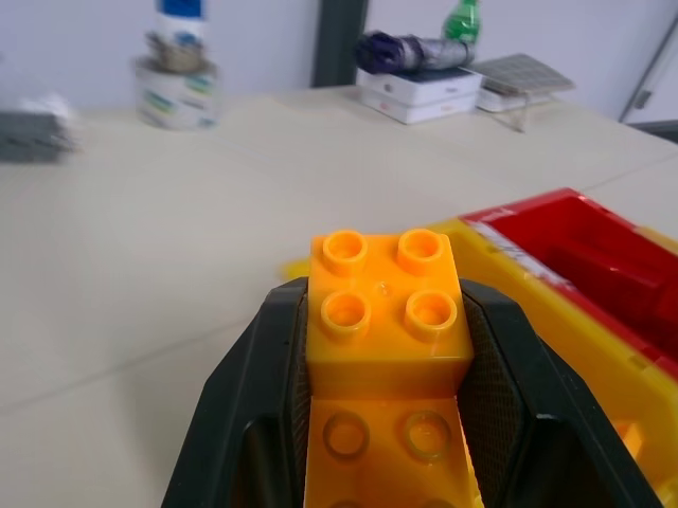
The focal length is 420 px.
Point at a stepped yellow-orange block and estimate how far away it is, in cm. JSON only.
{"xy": [387, 336], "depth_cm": 8.0}
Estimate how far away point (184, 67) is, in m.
0.44
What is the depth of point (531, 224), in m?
0.28
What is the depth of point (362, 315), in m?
0.08
